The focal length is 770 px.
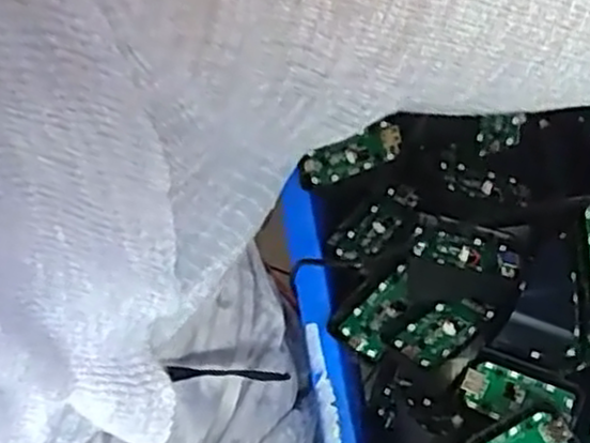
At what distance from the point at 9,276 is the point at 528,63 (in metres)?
0.147

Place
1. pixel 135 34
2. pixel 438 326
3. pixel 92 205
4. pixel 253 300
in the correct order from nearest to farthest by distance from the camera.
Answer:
pixel 135 34 < pixel 92 205 < pixel 438 326 < pixel 253 300

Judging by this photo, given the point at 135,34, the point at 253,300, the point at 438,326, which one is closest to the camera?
the point at 135,34

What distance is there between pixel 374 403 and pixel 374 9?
0.345 m

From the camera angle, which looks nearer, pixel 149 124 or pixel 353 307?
pixel 149 124

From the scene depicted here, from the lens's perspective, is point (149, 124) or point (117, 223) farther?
point (117, 223)

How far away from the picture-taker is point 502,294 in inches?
16.70

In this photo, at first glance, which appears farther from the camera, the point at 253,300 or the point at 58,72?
the point at 253,300

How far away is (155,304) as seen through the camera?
9.61 inches

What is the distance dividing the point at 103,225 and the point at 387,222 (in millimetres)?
287

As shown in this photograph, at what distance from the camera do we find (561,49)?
0.206m

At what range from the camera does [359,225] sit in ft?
1.615

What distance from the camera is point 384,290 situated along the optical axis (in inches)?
18.37

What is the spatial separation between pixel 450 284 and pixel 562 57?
235 mm

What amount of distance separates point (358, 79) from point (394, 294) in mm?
275

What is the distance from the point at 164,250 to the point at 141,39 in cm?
6.4

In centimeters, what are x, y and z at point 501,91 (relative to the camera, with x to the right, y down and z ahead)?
(5.8, -3.7, 21.6)

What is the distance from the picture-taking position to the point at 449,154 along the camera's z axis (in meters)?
0.470

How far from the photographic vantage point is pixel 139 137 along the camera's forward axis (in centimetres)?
19.1

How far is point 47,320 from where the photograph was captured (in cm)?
23.5

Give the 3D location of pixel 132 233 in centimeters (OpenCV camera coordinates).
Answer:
(-4.0, 0.4, 21.4)

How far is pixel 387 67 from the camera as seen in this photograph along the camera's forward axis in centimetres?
20.1

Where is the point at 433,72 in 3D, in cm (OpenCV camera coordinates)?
(3.6, -3.9, 20.2)
